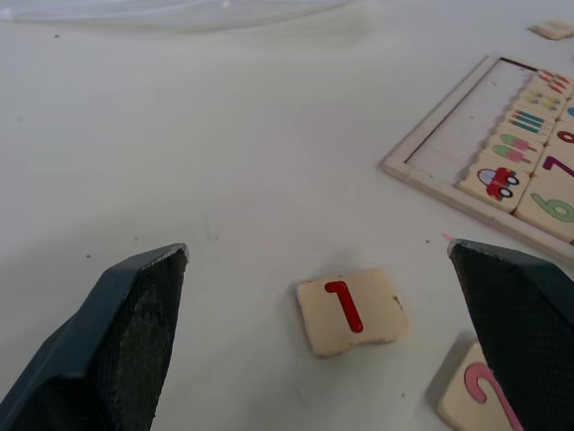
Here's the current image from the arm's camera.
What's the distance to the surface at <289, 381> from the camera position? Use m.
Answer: About 0.12 metres.
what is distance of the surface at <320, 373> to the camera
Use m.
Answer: Maybe 0.12 metres.
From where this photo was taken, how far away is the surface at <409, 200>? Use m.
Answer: 0.19 metres.
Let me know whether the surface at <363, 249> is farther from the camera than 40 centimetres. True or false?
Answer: false
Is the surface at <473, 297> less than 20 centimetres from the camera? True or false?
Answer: true
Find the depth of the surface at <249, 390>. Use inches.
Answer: It's roughly 5 inches from the lens.
